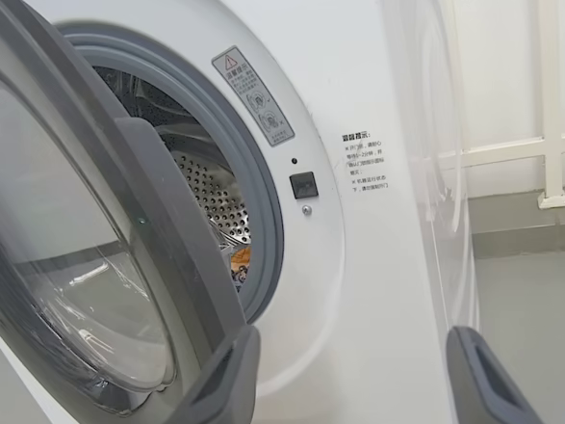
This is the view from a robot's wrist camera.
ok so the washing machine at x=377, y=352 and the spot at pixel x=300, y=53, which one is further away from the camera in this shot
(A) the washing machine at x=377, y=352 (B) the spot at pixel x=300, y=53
(A) the washing machine at x=377, y=352
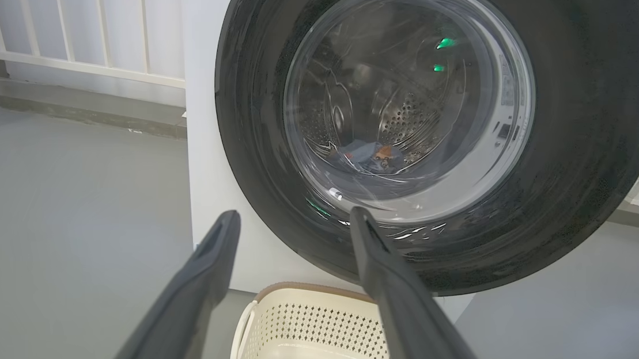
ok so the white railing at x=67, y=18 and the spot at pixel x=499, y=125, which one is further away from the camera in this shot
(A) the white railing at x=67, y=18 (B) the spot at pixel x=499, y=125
(A) the white railing at x=67, y=18
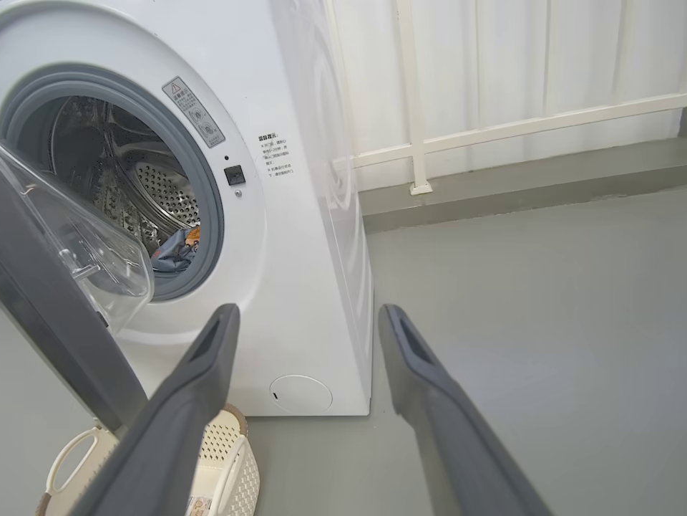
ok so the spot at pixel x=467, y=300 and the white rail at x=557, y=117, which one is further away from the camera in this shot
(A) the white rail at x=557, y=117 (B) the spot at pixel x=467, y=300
(A) the white rail at x=557, y=117
